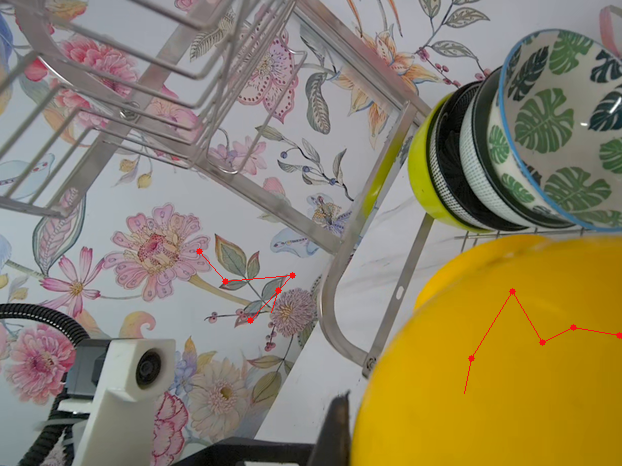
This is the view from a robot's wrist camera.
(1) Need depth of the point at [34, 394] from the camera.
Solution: about 60.3 centimeters
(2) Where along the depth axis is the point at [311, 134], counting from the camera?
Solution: about 65.3 centimeters
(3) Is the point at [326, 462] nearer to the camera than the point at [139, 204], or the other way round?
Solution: the point at [326, 462]
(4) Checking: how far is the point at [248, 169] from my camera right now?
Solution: about 63.5 centimeters
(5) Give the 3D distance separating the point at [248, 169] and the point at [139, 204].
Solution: about 18.1 centimeters
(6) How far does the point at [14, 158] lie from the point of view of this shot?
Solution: about 55.6 centimeters
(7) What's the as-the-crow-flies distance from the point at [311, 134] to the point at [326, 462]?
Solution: about 62.3 centimeters
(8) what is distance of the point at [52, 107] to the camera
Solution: about 55.8 centimeters
